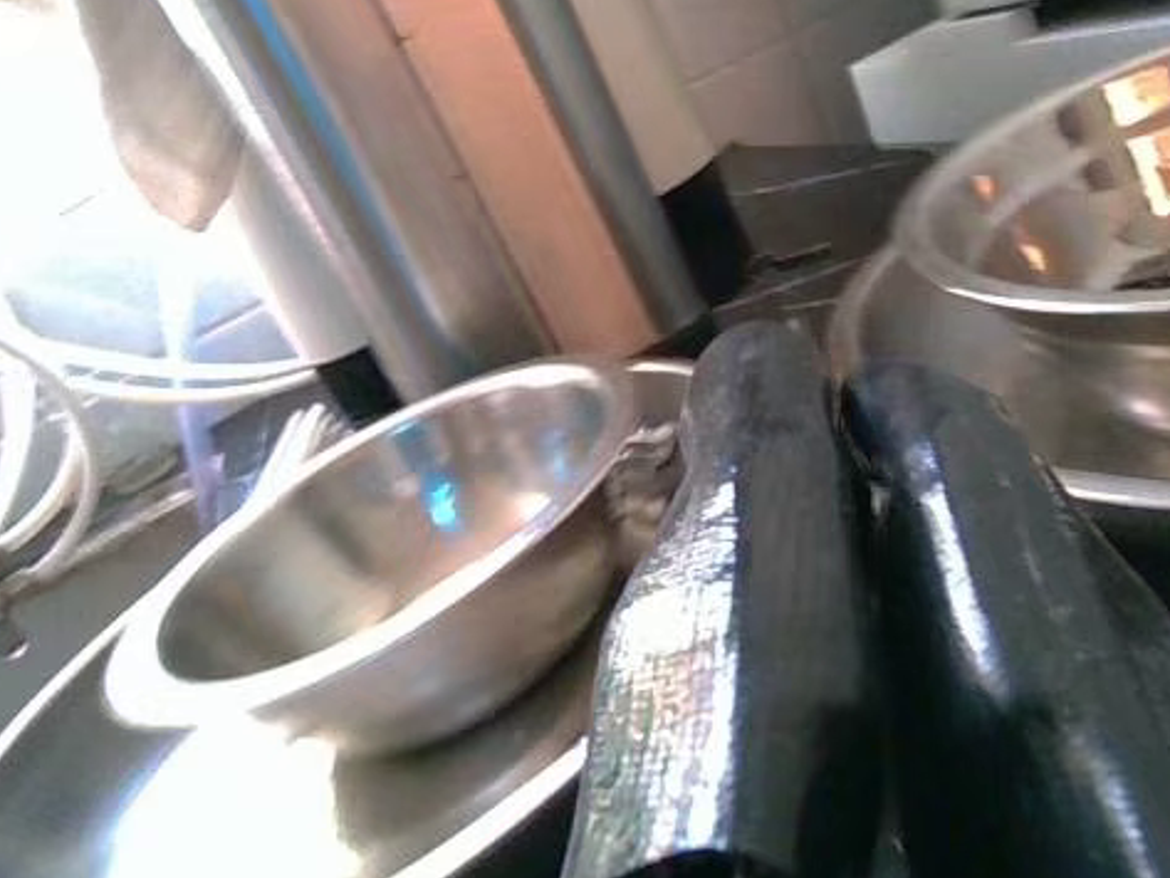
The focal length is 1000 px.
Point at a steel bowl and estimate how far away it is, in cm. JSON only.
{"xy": [352, 607], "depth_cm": 23.7}
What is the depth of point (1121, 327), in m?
0.17
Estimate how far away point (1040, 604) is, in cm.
5.9
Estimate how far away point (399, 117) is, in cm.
30.8
